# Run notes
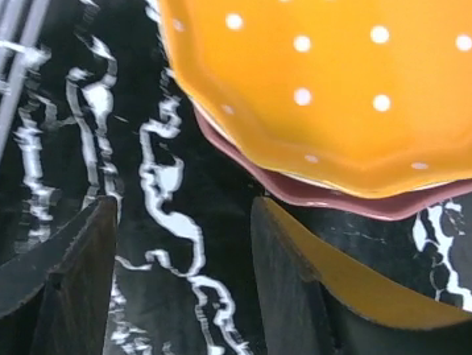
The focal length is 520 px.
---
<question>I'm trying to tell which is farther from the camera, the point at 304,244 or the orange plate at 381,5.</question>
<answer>The orange plate at 381,5 is farther.</answer>
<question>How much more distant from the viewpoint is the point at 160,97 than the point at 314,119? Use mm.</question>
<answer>It's 50 mm farther away.</answer>
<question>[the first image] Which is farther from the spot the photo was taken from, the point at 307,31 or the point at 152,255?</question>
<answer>My answer is the point at 152,255.</answer>
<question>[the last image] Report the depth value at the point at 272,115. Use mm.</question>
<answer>Somewhere near 242 mm.</answer>
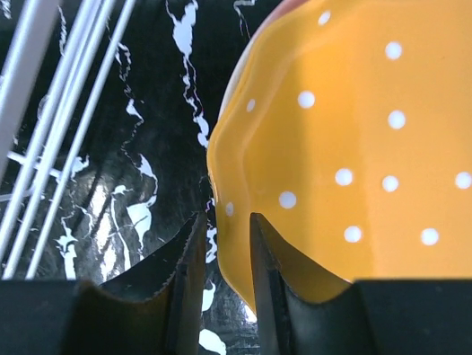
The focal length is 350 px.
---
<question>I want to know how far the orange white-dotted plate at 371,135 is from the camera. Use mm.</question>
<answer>About 164 mm from the camera.</answer>
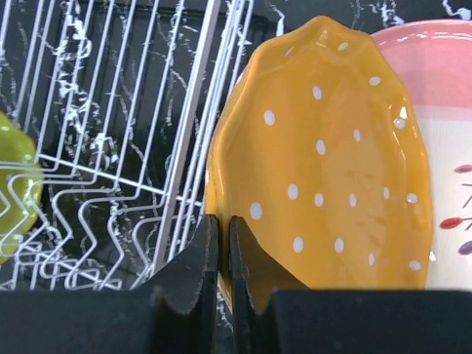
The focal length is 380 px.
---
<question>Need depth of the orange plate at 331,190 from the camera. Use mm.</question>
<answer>That's 197 mm.</answer>
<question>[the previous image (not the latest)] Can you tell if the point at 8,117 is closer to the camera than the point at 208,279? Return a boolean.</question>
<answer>True</answer>
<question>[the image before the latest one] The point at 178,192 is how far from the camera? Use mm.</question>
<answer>205 mm.</answer>
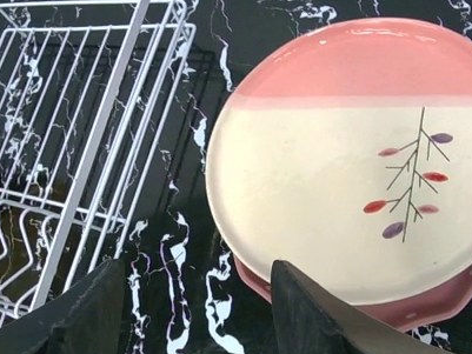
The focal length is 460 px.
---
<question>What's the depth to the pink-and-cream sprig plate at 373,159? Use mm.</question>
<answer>Roughly 317 mm from the viewpoint.</answer>
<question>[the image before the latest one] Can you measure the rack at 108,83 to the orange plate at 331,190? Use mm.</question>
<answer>They're about 318 mm apart.</answer>
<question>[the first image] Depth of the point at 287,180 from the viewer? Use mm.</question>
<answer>260 mm.</answer>
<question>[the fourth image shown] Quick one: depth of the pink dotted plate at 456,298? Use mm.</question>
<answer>280 mm, roughly.</answer>
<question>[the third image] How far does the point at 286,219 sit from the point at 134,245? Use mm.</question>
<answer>Around 275 mm.</answer>
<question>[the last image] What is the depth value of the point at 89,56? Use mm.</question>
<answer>Its depth is about 503 mm.</answer>
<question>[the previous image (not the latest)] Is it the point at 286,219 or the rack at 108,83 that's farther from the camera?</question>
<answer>The rack at 108,83 is the farther one.</answer>
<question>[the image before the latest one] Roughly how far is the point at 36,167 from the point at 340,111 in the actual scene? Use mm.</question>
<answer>My estimate is 365 mm.</answer>
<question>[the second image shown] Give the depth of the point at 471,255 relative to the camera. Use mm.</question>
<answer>It's 167 mm away.</answer>
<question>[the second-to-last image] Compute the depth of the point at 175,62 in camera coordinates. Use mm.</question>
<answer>That's 393 mm.</answer>
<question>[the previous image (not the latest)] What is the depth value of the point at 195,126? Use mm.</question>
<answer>Close to 383 mm.</answer>
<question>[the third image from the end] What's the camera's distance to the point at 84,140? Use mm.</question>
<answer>Roughly 201 mm from the viewpoint.</answer>
